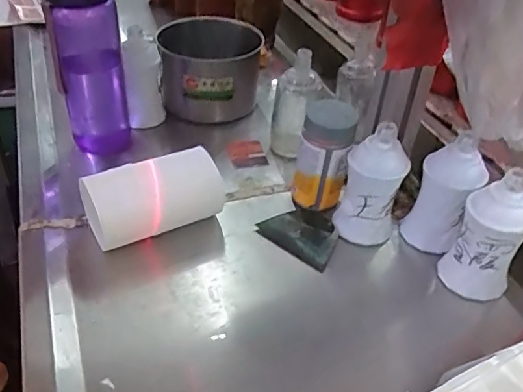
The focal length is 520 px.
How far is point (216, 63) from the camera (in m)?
0.64
